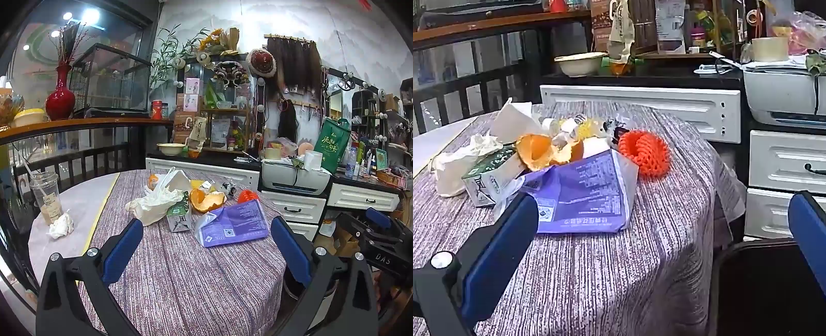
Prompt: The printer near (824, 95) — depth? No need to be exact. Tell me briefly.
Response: Close to 572 mm.

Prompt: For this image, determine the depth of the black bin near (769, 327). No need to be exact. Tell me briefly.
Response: The camera is 543 mm from the black bin near (769, 327).

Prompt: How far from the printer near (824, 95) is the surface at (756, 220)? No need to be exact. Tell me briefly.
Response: The distance is about 432 mm.

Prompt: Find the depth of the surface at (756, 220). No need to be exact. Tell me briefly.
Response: Approximately 859 mm.

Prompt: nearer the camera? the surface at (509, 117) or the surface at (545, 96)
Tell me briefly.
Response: That would be the surface at (509, 117).

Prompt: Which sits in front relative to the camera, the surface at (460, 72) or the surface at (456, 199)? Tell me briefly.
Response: Looks like the surface at (456, 199).

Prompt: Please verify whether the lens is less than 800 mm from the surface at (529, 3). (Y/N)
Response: N.

